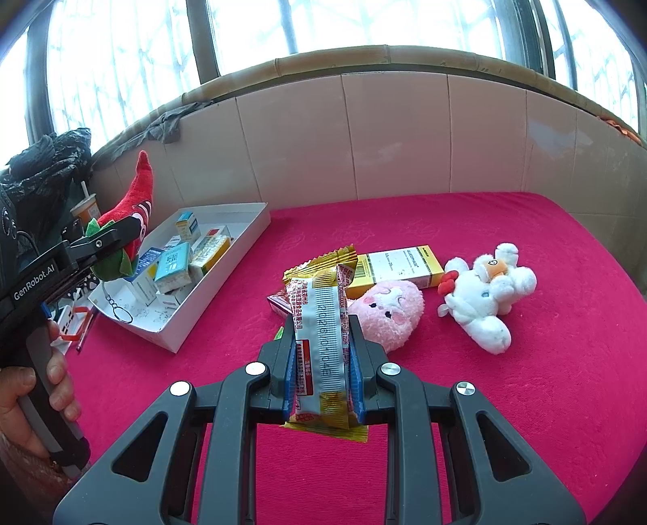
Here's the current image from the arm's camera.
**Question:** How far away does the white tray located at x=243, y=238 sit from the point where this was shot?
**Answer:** It's 36.8 centimetres away.

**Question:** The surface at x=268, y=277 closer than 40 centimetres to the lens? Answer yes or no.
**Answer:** Yes

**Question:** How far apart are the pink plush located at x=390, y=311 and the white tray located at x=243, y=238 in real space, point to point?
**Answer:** Around 25.5 centimetres, point to point.

